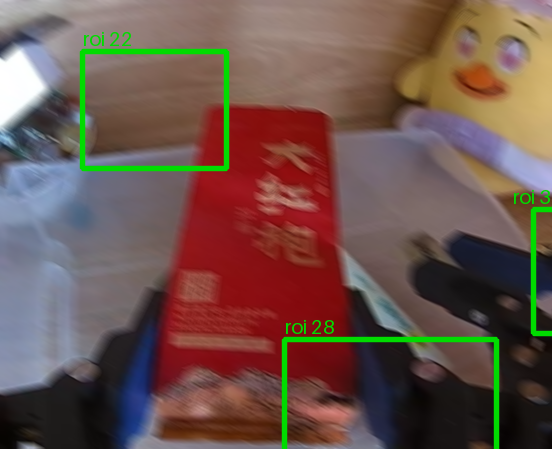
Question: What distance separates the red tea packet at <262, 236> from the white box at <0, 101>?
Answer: Somewhere around 6.5 inches.

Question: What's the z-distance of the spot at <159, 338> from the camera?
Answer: Around 3.7 inches.

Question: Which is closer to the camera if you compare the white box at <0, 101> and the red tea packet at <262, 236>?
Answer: The red tea packet, by the look of it.

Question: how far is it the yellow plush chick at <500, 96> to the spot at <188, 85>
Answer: My estimate is 9.5 inches.

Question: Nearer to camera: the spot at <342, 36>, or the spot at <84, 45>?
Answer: Looks like the spot at <84, 45>.

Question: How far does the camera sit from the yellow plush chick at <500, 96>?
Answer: Estimated at 9.1 inches.

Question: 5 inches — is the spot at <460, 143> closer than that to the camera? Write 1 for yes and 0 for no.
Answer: 0

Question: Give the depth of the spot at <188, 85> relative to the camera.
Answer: Somewhere near 10.8 inches.

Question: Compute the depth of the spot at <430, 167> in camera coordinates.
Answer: It's about 9.3 inches away.

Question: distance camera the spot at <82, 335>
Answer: It's roughly 7.0 inches from the lens.

